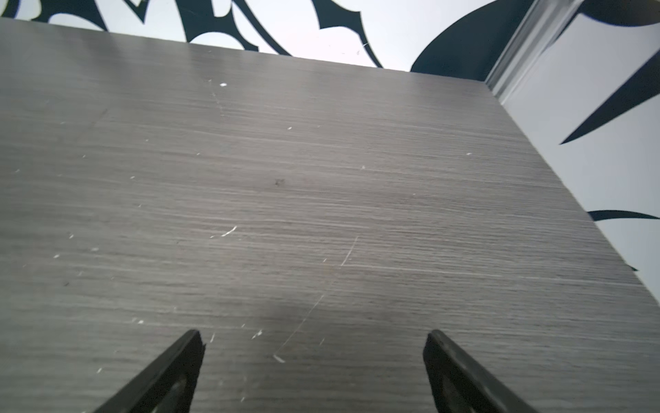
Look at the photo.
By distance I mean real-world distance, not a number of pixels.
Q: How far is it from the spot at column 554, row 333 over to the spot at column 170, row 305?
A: 25.1cm
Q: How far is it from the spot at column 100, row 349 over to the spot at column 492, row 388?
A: 18.0cm
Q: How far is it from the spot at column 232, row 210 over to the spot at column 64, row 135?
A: 18.8cm
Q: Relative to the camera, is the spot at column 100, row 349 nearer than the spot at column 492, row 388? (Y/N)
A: N
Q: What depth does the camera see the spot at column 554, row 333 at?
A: 15.5cm
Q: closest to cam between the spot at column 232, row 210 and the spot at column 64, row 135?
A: The spot at column 232, row 210
